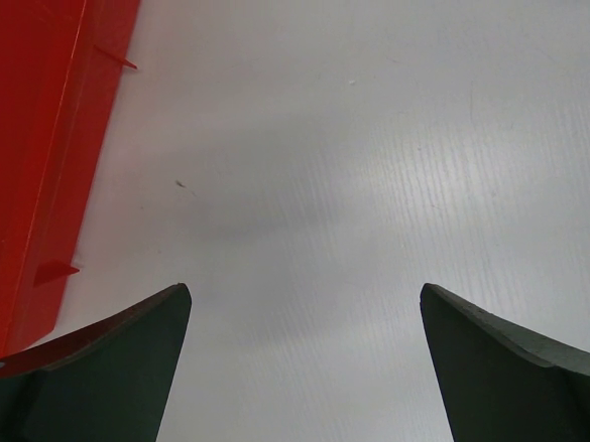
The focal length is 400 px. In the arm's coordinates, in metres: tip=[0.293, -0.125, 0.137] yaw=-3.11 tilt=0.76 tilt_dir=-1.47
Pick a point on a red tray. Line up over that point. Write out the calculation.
Red tray: at (53, 52)
Where the gripper would land: (306, 252)
Offset right in the picture ≈ -0.118 m
Offset up in the picture ≈ 0.108 m
Picture right, in the arm's axes = (cos(yaw), sin(yaw)) = (cos(-3.11), sin(-3.11)) = (-1.000, -0.032)
Picture up, in the arm's axes = (-sin(yaw), cos(yaw)) = (0.032, -1.000)
Move = offset right × picture right + offset up × picture up = -0.118 × (-1.000, -0.032) + 0.108 × (0.032, -1.000) = (0.121, -0.104) m
Goal = tip + move = (0.293, -0.125) + (0.121, -0.104) = (0.414, -0.229) m
Distance to move = √(0.121² + (-0.104)²) = 0.160 m
Already lined up (within 0.02 m)? 0.160 ≥ 0.02, so no
